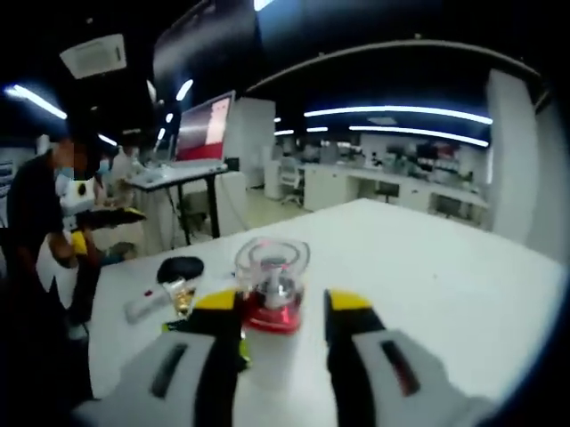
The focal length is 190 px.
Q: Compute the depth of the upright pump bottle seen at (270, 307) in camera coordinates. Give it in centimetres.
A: 9.3
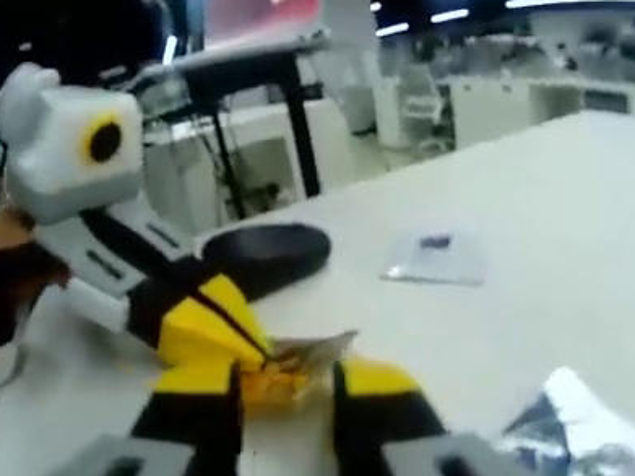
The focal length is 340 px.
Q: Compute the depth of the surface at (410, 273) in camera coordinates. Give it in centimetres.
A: 21.7
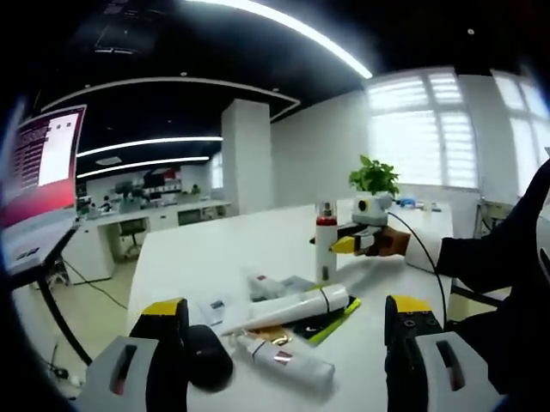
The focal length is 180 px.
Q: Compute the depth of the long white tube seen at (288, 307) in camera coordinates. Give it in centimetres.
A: 22.9
